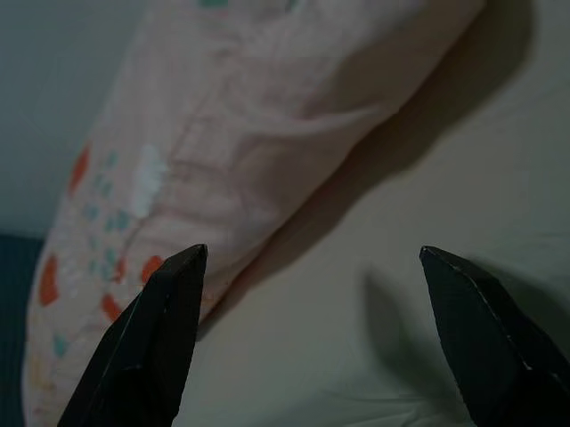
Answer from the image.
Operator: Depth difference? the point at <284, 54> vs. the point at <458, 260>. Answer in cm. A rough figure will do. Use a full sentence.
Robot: The extra depth of the point at <284, 54> over the point at <458, 260> is 3cm.
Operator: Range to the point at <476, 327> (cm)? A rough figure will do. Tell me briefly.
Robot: The point at <476, 327> sits 8cm from the camera.
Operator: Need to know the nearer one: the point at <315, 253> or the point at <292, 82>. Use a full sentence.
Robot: Measured from the camera, the closer of the point at <315, 253> and the point at <292, 82> is the point at <292, 82>.
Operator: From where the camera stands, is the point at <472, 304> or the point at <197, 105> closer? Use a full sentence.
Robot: Looking at the point at <472, 304> and the point at <197, 105>, what sits nearer the lens is the point at <472, 304>.
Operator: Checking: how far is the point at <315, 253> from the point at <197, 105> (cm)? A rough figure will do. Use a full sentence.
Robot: A string stretched from the point at <315, 253> to the point at <197, 105> would measure 10cm.
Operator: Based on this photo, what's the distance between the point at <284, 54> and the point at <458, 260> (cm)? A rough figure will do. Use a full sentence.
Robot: A straight line from the point at <284, 54> to the point at <458, 260> would be 9cm long.
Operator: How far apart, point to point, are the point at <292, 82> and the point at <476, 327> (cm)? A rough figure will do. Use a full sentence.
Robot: As the crow flies, the point at <292, 82> to the point at <476, 327> is 9cm.
